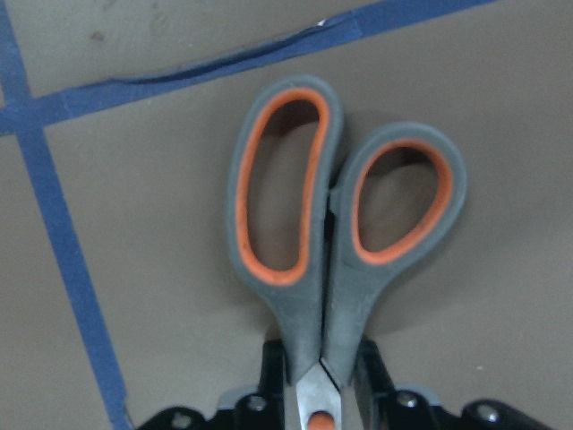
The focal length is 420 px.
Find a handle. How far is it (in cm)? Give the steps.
Pixel: (291, 291)
Opposite edges: (227, 221), (322, 231)
Size in pixels = sqrt((322 - 227)^2 + (231 - 221)^2) = 96 px
Actual size ≈ 3.3 cm
Depth = focal length * actual size / size in pixels = 420 * 3.3 / 96 = 14.4 cm
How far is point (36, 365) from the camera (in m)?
0.15
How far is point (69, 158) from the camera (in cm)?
14.5
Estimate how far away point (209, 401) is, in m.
0.15
